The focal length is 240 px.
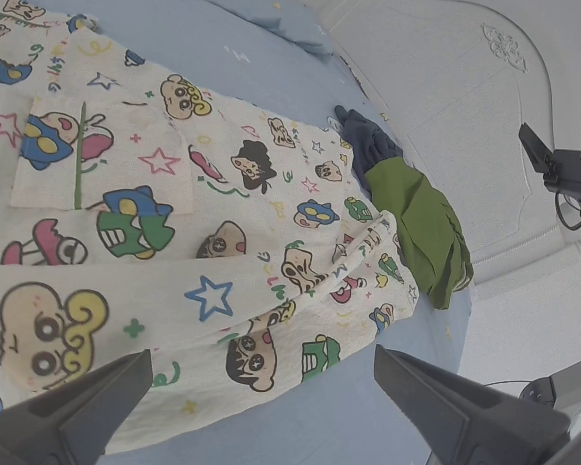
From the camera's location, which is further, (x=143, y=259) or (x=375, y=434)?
(x=375, y=434)

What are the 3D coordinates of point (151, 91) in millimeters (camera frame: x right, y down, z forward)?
(-121, -126, 178)

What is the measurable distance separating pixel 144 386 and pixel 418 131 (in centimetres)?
103.5

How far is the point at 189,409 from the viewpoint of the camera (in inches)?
4.29

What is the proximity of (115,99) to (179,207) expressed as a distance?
108 mm

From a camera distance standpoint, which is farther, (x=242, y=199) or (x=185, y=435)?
(x=242, y=199)

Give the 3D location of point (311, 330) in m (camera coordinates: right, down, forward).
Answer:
(0.017, 0.078, 0.189)

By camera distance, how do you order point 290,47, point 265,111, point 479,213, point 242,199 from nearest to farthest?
point 242,199
point 265,111
point 290,47
point 479,213

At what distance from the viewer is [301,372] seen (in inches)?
6.57

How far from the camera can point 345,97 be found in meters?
0.66

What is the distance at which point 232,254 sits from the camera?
172 millimetres

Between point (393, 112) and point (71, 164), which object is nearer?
point (71, 164)

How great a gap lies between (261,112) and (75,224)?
0.805 feet

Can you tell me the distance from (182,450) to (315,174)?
0.31 metres

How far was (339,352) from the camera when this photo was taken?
19.8 cm

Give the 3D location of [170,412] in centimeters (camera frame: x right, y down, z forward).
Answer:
(-6.1, 9.5, 10.2)

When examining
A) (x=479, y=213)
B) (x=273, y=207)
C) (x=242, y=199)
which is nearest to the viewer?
(x=242, y=199)

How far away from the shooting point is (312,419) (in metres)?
0.16

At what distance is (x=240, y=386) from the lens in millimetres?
134

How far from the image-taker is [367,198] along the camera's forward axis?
1.245ft

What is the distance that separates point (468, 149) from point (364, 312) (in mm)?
811

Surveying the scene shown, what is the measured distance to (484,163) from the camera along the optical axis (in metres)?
0.70
